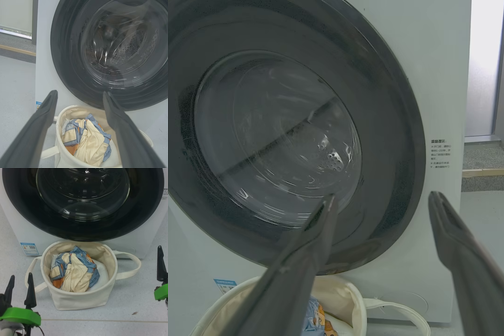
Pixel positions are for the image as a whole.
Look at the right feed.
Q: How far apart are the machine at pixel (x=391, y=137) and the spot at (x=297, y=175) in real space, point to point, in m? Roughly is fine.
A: The estimated distance from the spot at (x=297, y=175) to the machine at pixel (x=391, y=137) is 0.25 m.
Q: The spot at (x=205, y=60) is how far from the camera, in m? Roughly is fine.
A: From where the picture was taken, the spot at (x=205, y=60) is about 0.37 m away.
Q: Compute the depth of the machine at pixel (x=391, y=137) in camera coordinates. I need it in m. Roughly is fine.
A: Measured from the camera, the machine at pixel (x=391, y=137) is 0.31 m away.
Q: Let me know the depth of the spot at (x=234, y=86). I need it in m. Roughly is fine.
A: From the lens, the spot at (x=234, y=86) is about 0.42 m away.
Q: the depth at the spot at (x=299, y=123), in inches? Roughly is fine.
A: The spot at (x=299, y=123) sits 17 in from the camera.
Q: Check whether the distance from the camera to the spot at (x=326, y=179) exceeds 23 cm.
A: Yes.
